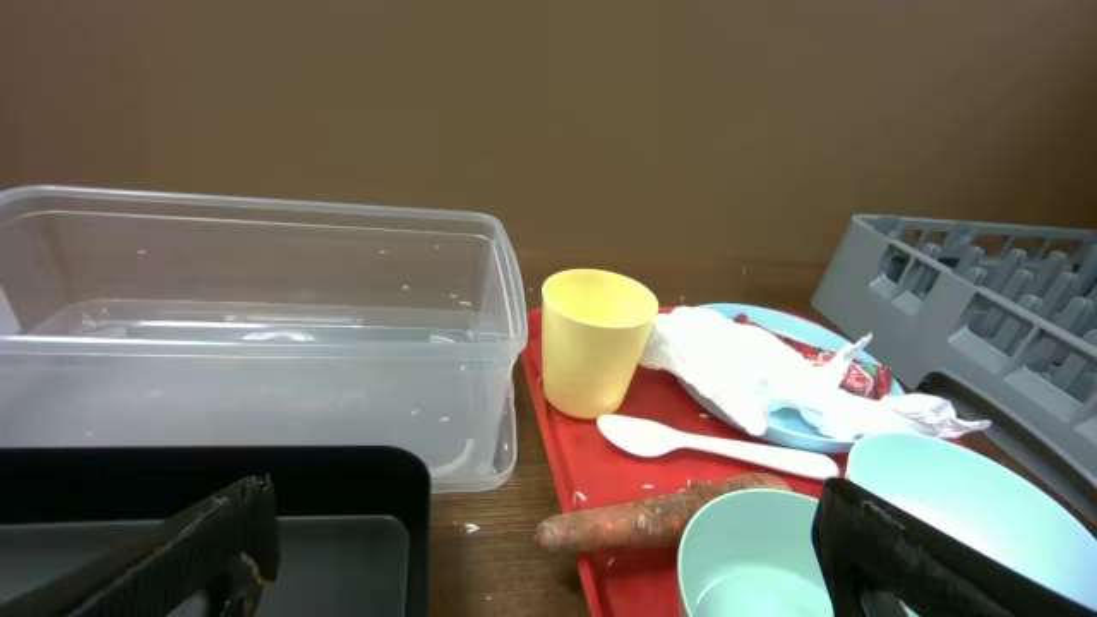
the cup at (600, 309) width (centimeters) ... 6.6
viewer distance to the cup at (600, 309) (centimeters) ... 39.6
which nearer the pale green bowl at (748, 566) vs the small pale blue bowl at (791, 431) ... pale green bowl
